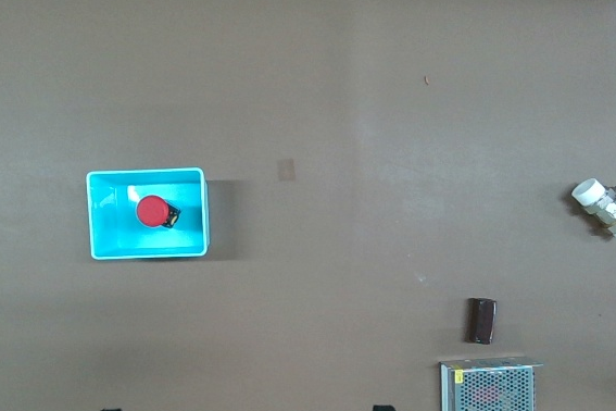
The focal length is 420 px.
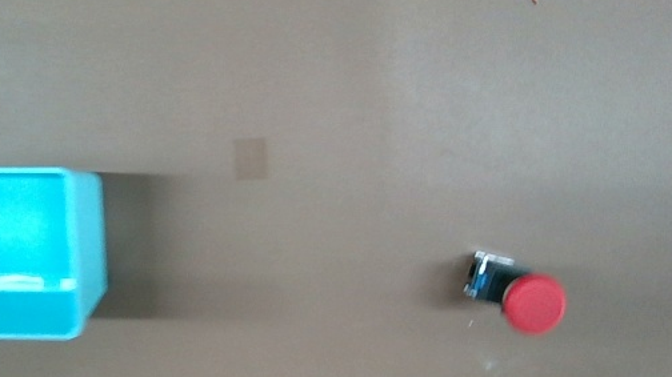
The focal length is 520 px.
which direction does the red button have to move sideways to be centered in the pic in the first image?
right
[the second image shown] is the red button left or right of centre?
right
